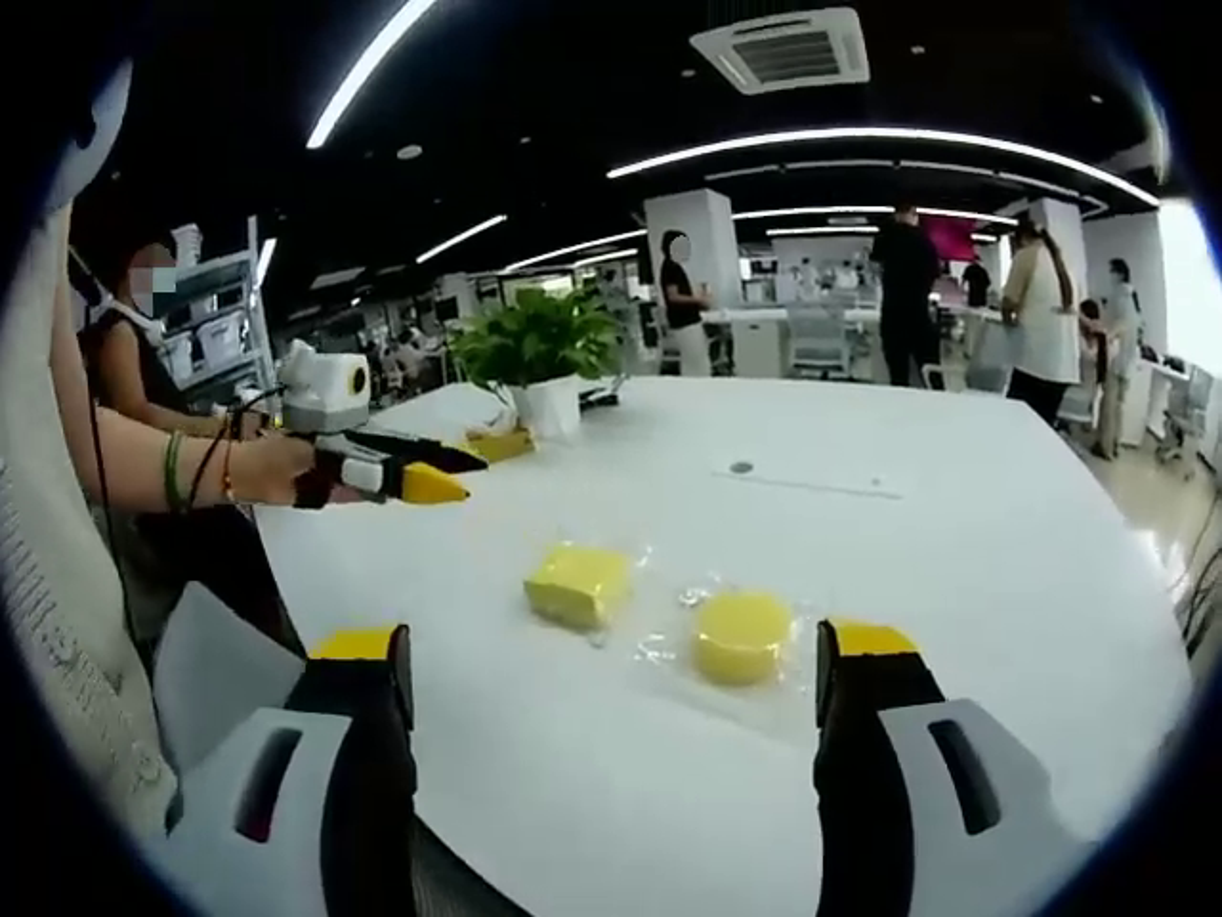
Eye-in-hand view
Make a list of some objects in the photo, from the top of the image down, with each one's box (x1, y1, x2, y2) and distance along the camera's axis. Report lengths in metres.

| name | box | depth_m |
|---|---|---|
| green potted plant | [453, 288, 617, 437] | 0.730 |
| white office chair | [787, 306, 852, 378] | 2.739 |
| white office chair | [653, 306, 682, 374] | 3.355 |
| white cabinet | [729, 321, 785, 378] | 2.997 |
| yellow box | [468, 430, 535, 464] | 0.782 |
| square yellow sponge | [525, 544, 630, 630] | 0.349 |
| round yellow sponge | [693, 592, 792, 686] | 0.266 |
| yellow box | [309, 625, 399, 661] | 0.085 |

